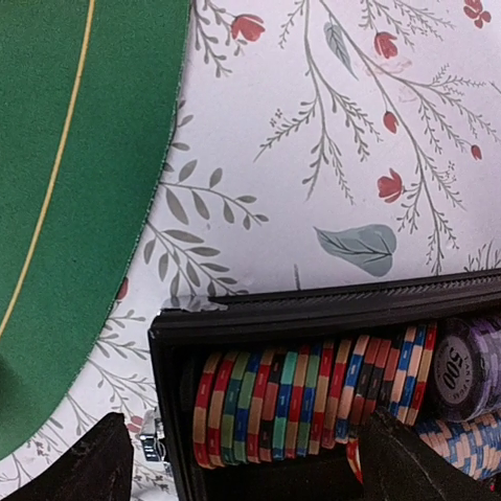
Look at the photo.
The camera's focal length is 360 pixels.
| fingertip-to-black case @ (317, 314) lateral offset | Right: 0.8 in. |
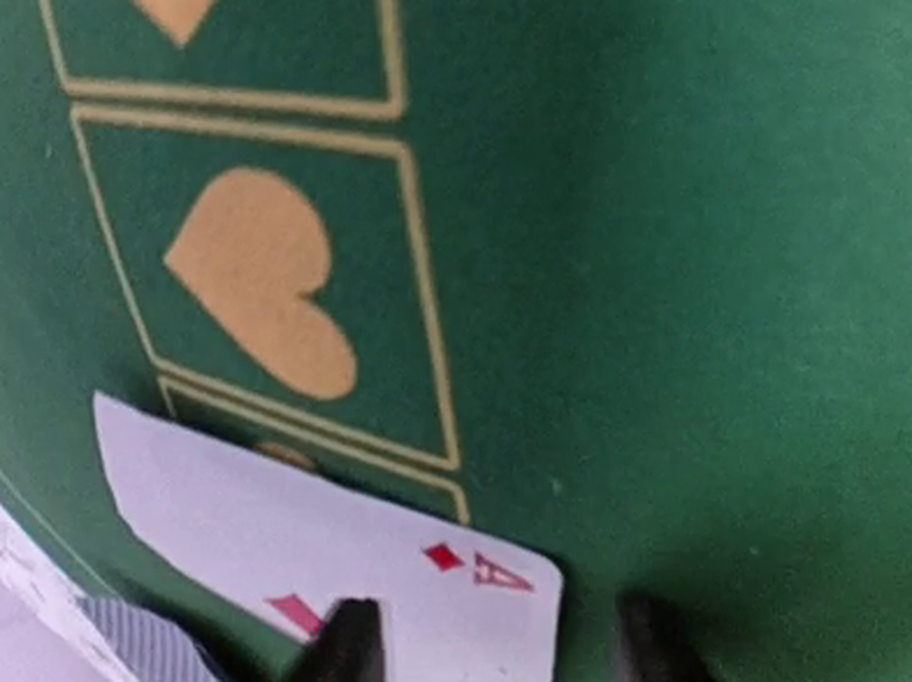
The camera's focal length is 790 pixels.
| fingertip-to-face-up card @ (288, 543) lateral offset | Left: 1.4 in. |
